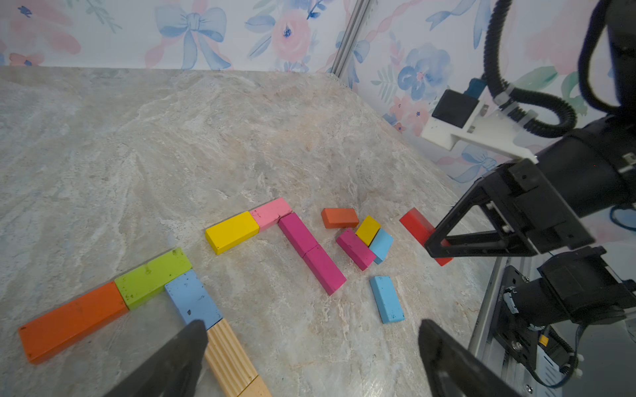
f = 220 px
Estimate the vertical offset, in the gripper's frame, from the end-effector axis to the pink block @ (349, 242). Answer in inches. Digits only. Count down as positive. 4
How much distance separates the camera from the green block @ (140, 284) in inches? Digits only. 8
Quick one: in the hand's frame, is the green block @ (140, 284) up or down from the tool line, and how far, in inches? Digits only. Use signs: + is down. 3
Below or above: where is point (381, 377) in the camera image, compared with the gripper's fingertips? Below.
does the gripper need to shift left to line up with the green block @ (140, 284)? Yes.
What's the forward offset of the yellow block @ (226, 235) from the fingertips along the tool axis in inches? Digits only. 6
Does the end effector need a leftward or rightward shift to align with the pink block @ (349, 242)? right
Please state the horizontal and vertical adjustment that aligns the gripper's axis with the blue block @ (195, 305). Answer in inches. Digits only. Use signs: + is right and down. [-4, 4]
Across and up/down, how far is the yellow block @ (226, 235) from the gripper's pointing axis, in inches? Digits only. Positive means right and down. [-4, 3]
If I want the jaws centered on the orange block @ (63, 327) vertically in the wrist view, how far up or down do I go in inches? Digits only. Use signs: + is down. 3
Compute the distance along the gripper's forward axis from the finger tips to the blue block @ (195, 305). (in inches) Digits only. 3
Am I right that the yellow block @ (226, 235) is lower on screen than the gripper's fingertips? No.
